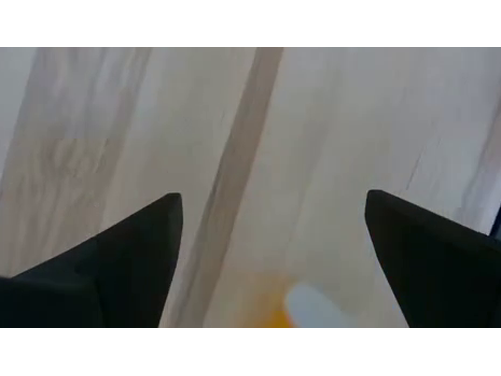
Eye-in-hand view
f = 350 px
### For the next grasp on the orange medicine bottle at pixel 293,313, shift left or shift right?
With respect to the fingers, the orange medicine bottle at pixel 293,313 is located on the right.

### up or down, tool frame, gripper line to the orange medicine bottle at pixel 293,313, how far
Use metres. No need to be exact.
Measured in the wrist cam image, the orange medicine bottle at pixel 293,313's vertical distance from the end effector's aim line is 0.08 m down.

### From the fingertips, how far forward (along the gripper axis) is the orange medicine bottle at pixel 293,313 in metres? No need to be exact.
To be level with the orange medicine bottle at pixel 293,313, the gripper must still advance 0.04 m.

